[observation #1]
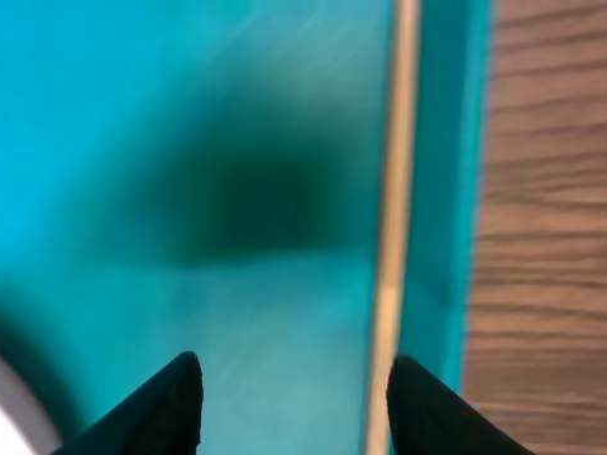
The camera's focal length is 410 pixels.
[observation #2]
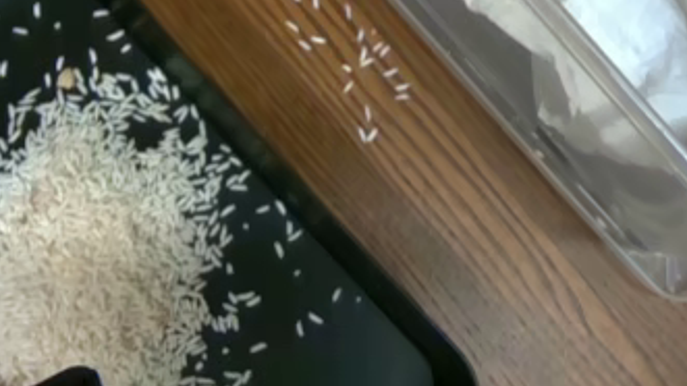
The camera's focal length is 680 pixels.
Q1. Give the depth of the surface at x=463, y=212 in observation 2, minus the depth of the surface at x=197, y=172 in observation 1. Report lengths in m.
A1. 0.177 metres

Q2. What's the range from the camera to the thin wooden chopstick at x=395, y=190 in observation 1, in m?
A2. 0.123 metres

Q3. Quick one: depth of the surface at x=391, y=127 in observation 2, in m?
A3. 0.302 metres

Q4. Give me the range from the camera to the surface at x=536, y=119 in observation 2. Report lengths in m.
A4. 0.293 metres

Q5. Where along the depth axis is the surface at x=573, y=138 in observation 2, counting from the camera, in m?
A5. 0.270 metres

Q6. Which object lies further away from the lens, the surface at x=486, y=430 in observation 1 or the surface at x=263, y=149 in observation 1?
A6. the surface at x=263, y=149 in observation 1

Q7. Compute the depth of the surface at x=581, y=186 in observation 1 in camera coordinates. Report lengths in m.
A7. 0.126 metres

